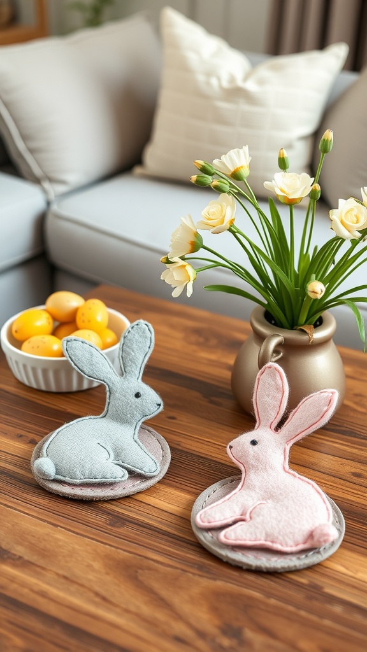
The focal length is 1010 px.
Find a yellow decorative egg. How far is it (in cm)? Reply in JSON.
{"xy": [43, 346], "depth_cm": 90.3}
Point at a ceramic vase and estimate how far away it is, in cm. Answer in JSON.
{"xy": [291, 358], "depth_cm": 83.2}
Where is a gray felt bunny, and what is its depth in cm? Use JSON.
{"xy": [114, 425], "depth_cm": 82.3}
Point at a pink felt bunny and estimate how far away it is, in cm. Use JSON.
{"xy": [271, 477], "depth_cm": 76.7}
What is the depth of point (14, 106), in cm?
133.9
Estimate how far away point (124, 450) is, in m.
0.801
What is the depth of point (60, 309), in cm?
95.8
